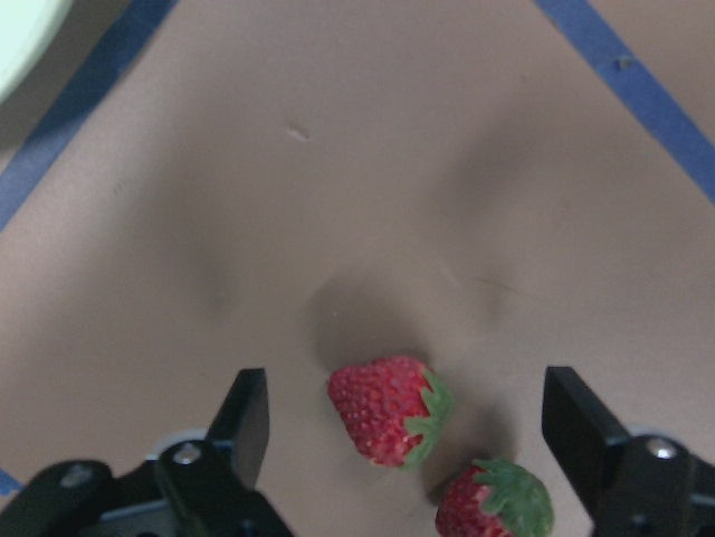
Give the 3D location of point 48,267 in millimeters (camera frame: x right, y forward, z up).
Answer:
(-97, 159, 0)

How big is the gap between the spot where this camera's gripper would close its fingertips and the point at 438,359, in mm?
15

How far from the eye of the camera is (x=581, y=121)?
0.461ft

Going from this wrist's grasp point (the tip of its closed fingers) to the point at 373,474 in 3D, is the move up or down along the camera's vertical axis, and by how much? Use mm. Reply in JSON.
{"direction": "down", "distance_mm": 31}

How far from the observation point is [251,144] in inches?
5.75

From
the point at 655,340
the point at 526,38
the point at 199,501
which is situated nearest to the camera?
the point at 199,501

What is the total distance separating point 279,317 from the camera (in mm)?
160

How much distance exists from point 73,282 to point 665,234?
176 mm

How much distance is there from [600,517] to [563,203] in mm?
91

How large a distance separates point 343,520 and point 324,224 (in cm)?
10.5

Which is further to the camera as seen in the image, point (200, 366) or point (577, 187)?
point (200, 366)

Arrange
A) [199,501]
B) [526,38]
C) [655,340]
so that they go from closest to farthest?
[199,501], [526,38], [655,340]

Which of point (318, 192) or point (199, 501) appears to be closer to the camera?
point (199, 501)

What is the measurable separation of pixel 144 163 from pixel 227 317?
0.051 m

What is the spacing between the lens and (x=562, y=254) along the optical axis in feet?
0.495

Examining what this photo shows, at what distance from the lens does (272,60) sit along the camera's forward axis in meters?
0.140

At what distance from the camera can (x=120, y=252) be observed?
0.514ft

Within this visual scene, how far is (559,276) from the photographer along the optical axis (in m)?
0.153

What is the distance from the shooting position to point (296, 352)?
0.537 ft

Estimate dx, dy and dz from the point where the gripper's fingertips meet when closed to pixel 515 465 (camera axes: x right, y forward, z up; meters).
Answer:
(0.035, 0.005, -0.024)

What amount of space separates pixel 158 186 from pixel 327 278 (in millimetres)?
56

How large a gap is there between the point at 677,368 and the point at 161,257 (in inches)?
6.31

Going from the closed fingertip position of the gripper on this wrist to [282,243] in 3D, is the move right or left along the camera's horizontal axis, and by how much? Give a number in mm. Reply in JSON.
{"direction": "left", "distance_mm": 36}

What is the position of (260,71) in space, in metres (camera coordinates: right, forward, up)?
(-0.028, 0.141, 0.053)

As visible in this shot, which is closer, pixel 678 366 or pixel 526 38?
pixel 526 38

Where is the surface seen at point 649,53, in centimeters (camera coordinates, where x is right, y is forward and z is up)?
(7.4, 13.5, 5.5)

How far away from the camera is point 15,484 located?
183 mm
